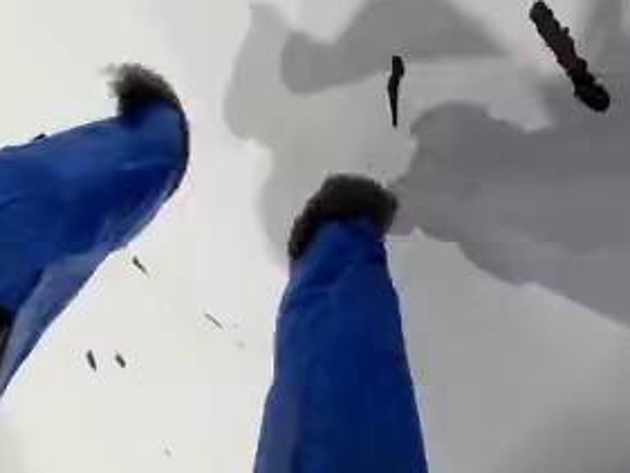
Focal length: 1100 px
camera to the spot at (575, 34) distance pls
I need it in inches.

6.0 inches

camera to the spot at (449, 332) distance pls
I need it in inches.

7.0 inches

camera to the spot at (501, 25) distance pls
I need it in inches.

6.2 inches

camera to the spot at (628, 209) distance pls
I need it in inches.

6.1 inches

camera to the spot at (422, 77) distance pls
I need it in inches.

6.7 inches

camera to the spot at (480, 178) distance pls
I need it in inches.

6.6 inches

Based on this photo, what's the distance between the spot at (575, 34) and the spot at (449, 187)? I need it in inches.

1.2 inches

